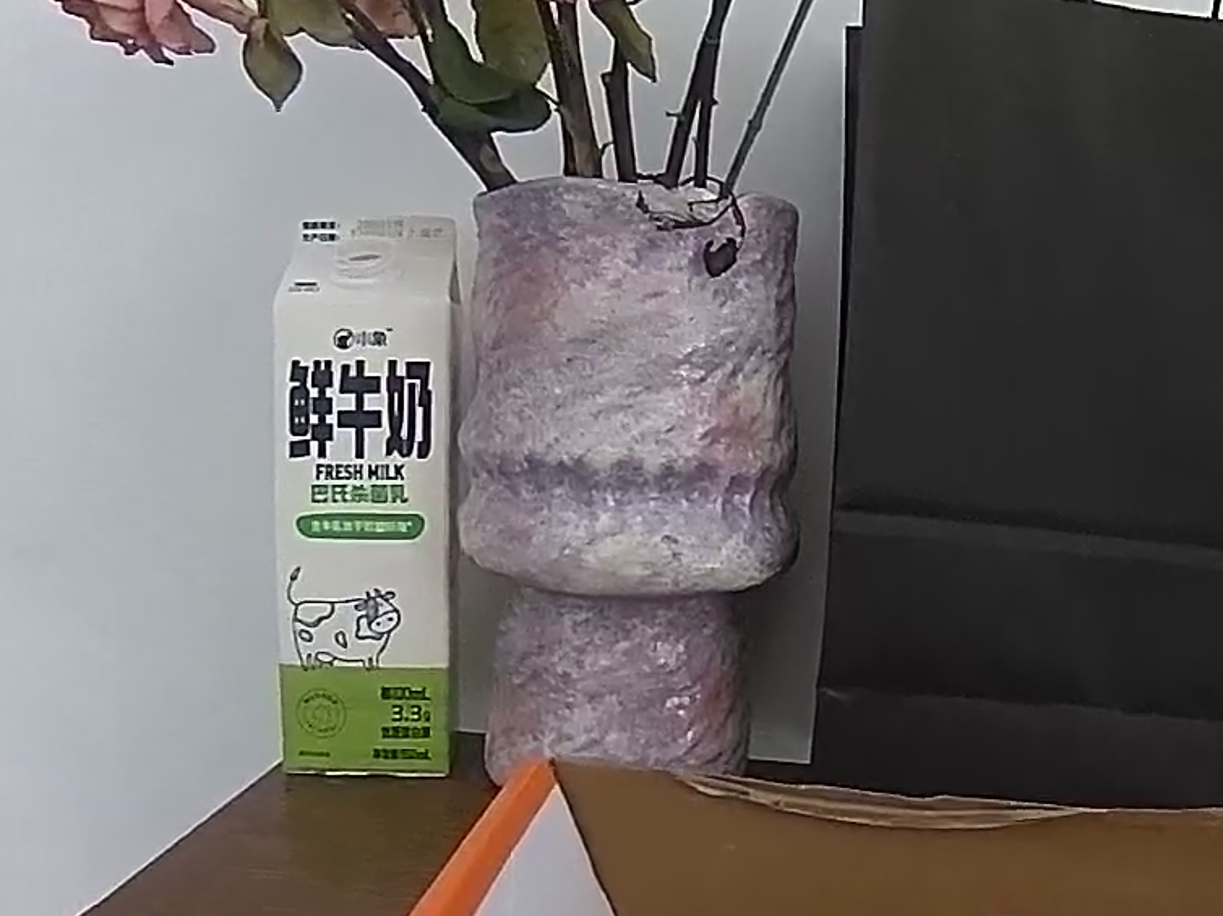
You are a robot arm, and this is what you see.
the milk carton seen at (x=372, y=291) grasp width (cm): 6.9
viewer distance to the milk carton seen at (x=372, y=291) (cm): 45.1
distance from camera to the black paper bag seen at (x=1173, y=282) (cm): 37.0
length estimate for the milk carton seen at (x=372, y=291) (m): 0.225
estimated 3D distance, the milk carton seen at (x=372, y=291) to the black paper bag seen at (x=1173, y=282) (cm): 29.6
